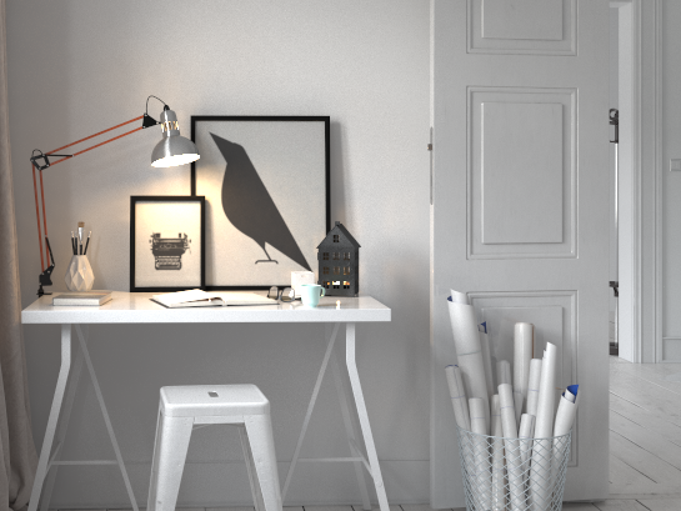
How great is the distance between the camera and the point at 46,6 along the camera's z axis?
3.80m

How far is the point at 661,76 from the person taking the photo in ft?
23.8

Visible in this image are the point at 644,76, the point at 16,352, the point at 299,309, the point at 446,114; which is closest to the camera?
the point at 299,309

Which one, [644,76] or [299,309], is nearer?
[299,309]

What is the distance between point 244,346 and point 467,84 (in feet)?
3.99

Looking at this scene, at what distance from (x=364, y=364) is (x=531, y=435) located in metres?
0.64

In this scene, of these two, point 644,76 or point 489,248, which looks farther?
point 644,76

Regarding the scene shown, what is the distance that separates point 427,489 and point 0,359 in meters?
1.59

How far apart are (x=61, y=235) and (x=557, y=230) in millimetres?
1757

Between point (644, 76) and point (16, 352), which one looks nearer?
point (16, 352)

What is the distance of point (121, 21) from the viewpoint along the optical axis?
3.84 metres

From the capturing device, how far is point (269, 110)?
3.93 meters

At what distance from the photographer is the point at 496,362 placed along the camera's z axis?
392 cm

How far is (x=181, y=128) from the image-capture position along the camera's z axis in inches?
153

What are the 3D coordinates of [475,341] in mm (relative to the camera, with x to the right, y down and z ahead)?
(449, 287, 3801)

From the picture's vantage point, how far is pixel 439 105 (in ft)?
12.6

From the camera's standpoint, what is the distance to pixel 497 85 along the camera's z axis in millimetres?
3911

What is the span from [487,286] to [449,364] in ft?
0.99

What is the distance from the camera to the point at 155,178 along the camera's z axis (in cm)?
389

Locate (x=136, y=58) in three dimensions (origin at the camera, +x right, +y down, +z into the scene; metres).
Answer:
(-0.72, -0.70, 3.85)

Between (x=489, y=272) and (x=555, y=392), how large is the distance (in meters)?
0.46

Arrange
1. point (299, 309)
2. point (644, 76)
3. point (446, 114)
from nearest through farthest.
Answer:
point (299, 309), point (446, 114), point (644, 76)

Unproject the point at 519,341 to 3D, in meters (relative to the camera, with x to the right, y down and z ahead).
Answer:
(0.61, 0.29, 3.90)
